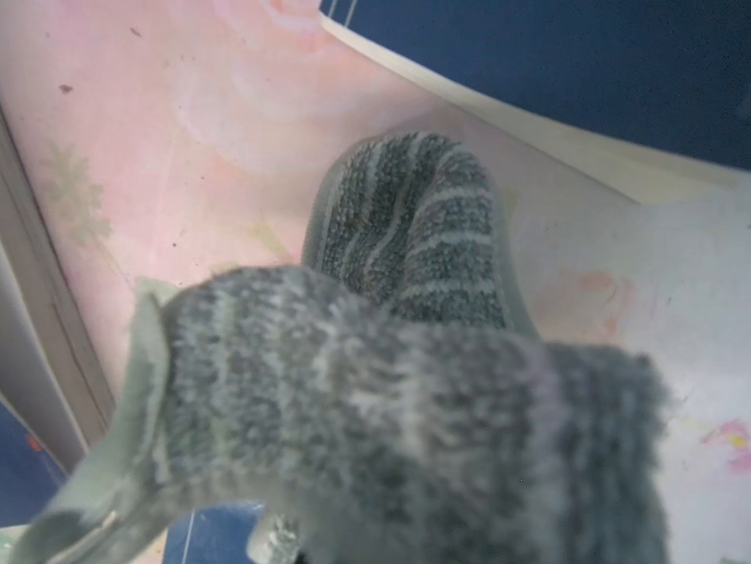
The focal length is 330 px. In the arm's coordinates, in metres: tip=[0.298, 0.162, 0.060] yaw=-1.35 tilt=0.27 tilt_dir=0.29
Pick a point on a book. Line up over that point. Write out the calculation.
Book: pixel (670, 96)
Where the gripper would land: (374, 398)
Offset right in the image: about 0.083 m
Offset up in the image: about 0.102 m
Image right, in the arm's axes = (cos(yaw), sin(yaw)) = (cos(-1.35), sin(-1.35)) = (0.219, -0.976)
Image up, in the arm's axes = (-sin(yaw), cos(yaw)) = (0.976, 0.219)
Move = offset right * image right + offset up * image up = 0.083 * (0.219, -0.976) + 0.102 * (0.976, 0.219) = (0.118, -0.059) m
Target = tip + move = (0.298, 0.162) + (0.118, -0.059) = (0.416, 0.103) m
Distance to move = sqrt(0.118^2 + (-0.059)^2) = 0.132 m
Already lined up (within 0.02 m)? 0.132 >= 0.02, so no
